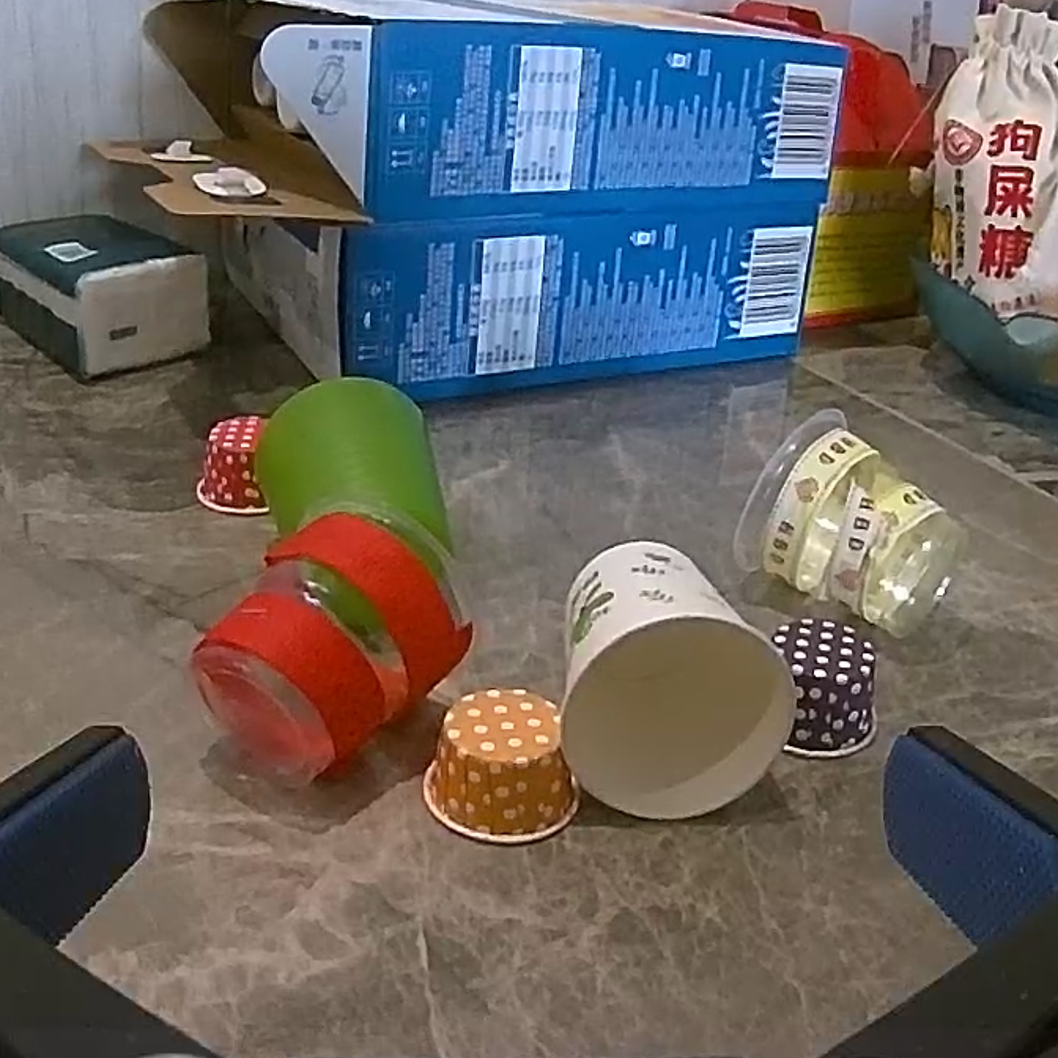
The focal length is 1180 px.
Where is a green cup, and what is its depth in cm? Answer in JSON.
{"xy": [342, 443], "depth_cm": 44.3}
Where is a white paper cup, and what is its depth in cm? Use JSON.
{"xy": [674, 691], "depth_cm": 34.0}
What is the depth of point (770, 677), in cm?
34.0
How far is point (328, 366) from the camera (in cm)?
63.1
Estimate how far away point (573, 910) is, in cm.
31.8
